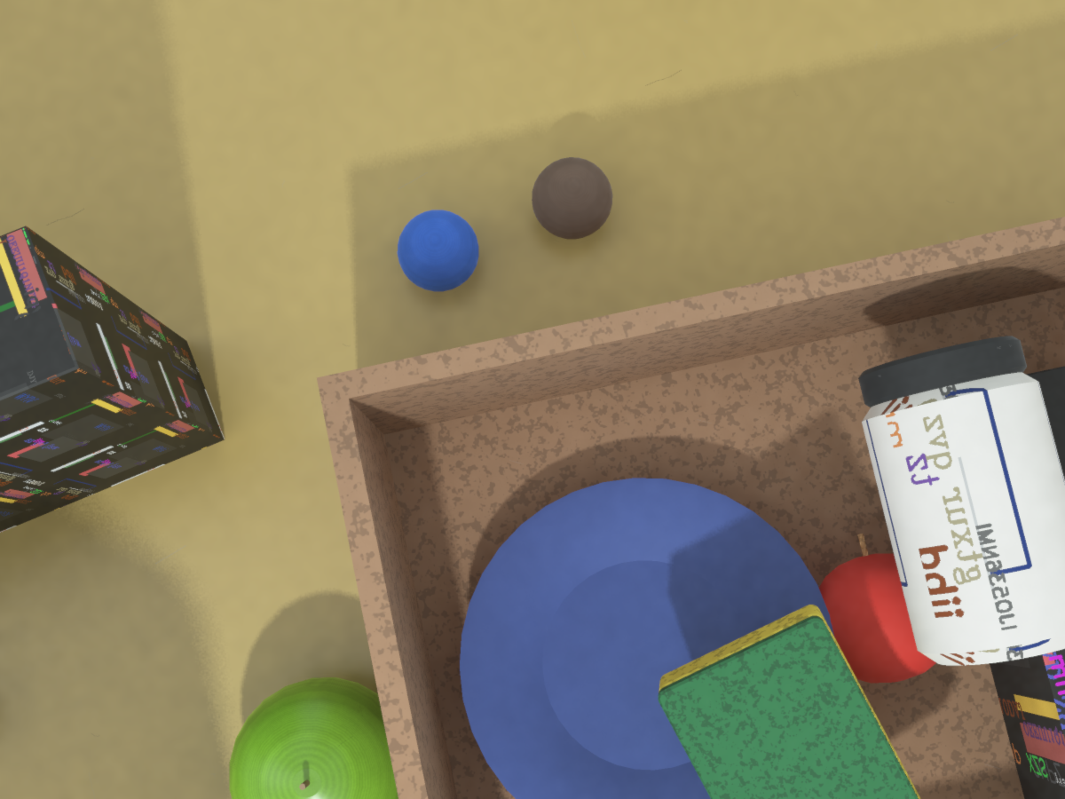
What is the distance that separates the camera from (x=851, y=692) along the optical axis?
494 millimetres

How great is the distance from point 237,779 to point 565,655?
152mm

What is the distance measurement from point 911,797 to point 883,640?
0.072m

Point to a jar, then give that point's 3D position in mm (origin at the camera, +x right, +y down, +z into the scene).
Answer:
(971, 500), at (168, 38, 480)

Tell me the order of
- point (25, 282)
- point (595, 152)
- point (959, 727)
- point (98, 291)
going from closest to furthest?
point (25, 282)
point (98, 291)
point (959, 727)
point (595, 152)

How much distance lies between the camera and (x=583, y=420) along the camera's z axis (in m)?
0.619

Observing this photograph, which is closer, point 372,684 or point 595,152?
point 372,684

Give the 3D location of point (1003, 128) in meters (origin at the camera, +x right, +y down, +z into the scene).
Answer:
(0.241, -0.139, 0.644)

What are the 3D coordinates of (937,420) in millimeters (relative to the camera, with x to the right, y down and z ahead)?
(157, 8, 486)

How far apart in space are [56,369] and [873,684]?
0.395 m

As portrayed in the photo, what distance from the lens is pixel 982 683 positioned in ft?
1.964

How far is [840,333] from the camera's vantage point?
0.617m

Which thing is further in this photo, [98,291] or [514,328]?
[514,328]

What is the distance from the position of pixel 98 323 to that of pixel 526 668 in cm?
24.0

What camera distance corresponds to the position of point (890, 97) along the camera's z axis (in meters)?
0.647

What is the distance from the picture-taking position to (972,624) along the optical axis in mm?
480

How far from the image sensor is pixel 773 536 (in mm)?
574

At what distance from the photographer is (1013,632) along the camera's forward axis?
1.554 ft
